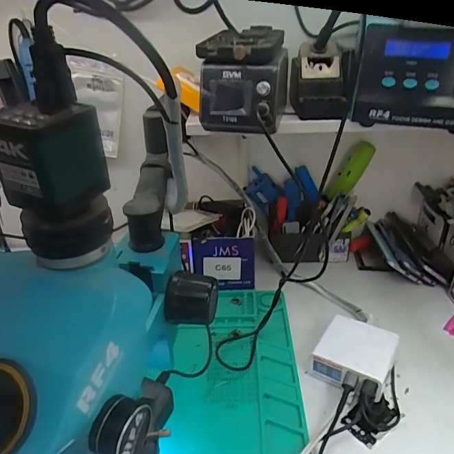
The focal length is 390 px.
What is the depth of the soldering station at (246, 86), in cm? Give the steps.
Edge pixels: (251, 25), (251, 133)
Actual span ~ 13.6 cm
Span in the image = 133 - 25 = 108 px
Distance = focal length * actual span / span in the image = 390 * 13.6 / 108 = 49.1 cm
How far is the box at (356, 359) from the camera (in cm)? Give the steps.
Edge pixels: (317, 343), (392, 368)
Actual span ~ 9.9 cm
Span in the image = sqrt((392 - 317)**2 + (368 - 343)**2) = 79 px
Distance = focal length * actual span / span in the image = 390 * 9.9 / 79 = 48.9 cm
